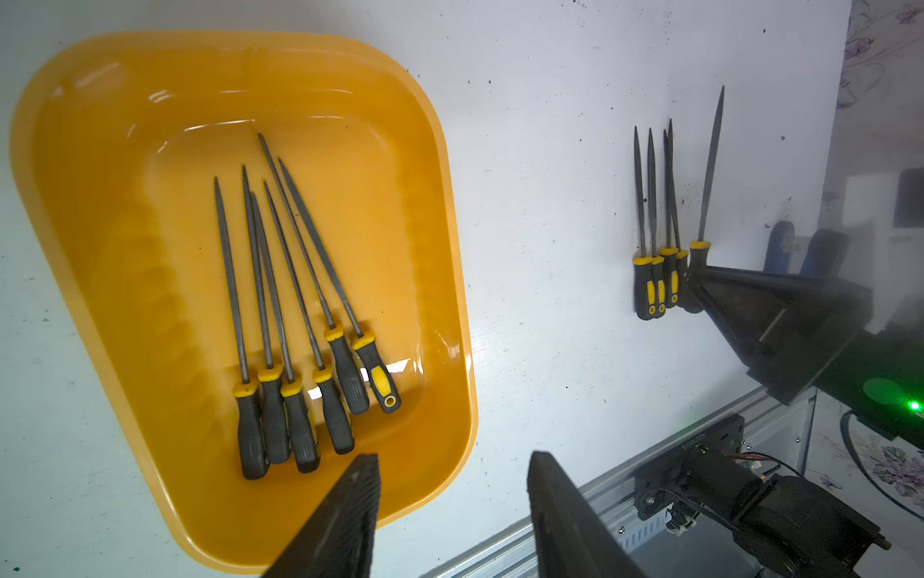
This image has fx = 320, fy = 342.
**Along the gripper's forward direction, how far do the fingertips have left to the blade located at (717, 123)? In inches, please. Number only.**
12.3

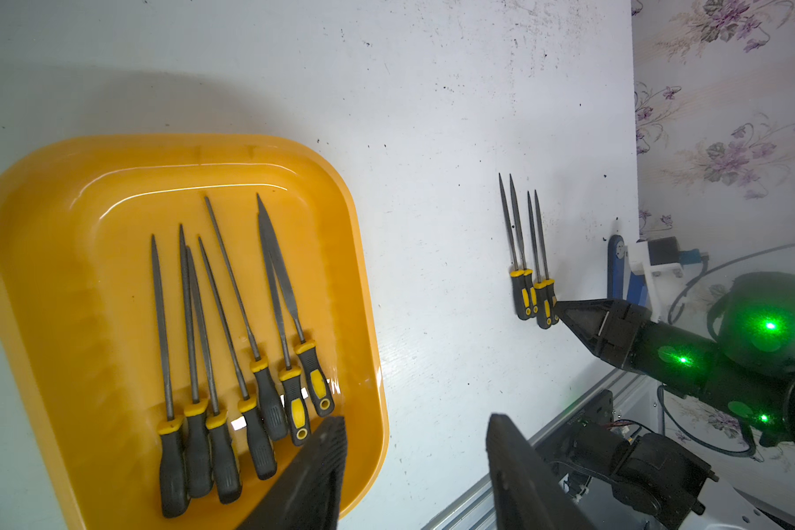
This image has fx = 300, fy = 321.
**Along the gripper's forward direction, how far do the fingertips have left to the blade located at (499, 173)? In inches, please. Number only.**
12.1

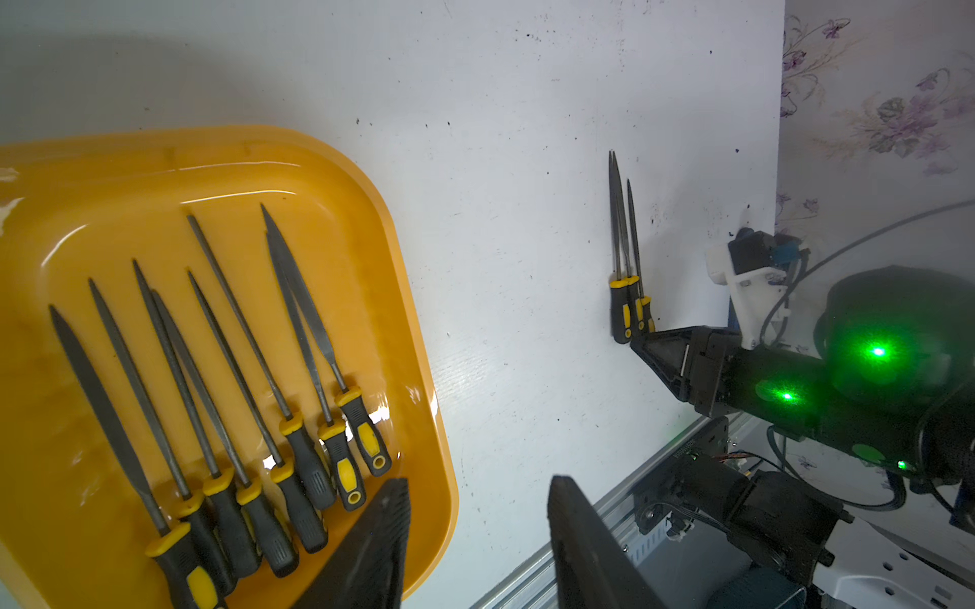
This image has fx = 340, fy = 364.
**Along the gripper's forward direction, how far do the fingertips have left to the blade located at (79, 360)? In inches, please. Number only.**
2.8

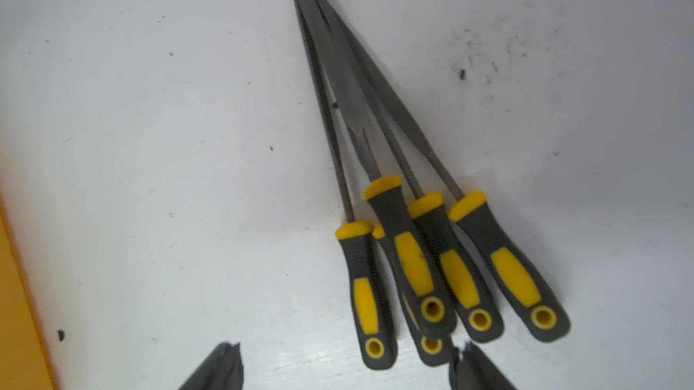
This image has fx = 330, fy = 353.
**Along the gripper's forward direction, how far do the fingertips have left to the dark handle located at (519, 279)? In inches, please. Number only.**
1.3

